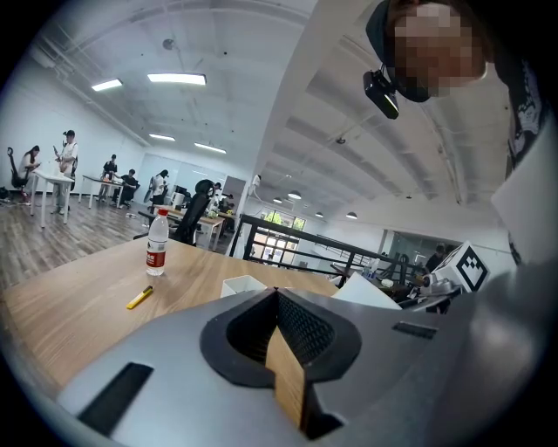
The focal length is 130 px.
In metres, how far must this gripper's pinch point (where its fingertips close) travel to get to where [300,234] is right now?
1.230

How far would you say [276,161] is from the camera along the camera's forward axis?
4.883 meters

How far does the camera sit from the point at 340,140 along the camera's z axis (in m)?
2.079

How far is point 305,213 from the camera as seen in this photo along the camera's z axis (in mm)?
5873

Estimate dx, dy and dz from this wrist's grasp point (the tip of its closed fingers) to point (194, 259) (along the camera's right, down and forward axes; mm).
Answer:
(-394, 117, 446)

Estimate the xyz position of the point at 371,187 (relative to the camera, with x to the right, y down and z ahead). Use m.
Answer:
(3.821, -1.467, 4.511)

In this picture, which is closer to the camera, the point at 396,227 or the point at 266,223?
the point at 266,223

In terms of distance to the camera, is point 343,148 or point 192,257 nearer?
point 192,257

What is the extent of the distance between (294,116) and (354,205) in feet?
15.345

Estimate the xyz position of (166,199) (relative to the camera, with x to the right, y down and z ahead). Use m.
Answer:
(-3.955, -0.874, 3.877)

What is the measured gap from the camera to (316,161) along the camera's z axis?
4227mm

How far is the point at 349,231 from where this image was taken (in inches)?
218.97

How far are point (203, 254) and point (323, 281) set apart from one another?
0.764 meters

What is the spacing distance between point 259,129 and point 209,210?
10.533ft

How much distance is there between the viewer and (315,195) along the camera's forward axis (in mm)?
5902

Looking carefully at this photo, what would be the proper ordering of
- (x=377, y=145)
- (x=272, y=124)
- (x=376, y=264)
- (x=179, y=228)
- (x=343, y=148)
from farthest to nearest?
(x=343, y=148) > (x=377, y=145) > (x=272, y=124) > (x=376, y=264) > (x=179, y=228)

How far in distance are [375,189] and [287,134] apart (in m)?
4.096

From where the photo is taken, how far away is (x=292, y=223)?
5.714 metres

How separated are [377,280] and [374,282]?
16.0 centimetres

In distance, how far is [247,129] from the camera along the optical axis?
149.09 inches

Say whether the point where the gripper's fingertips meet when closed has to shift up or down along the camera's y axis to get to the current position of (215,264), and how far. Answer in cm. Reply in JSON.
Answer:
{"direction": "down", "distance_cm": 14.6}

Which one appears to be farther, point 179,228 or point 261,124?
point 261,124

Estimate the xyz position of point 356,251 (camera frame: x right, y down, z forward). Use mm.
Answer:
(1090, 373, 1625)

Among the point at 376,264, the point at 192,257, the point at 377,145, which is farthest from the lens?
the point at 377,145

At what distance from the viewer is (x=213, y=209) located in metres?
2.391

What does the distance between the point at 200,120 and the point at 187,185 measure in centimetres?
240.8

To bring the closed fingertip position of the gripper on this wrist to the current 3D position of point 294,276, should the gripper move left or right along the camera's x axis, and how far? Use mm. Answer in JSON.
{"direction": "right", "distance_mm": 101}
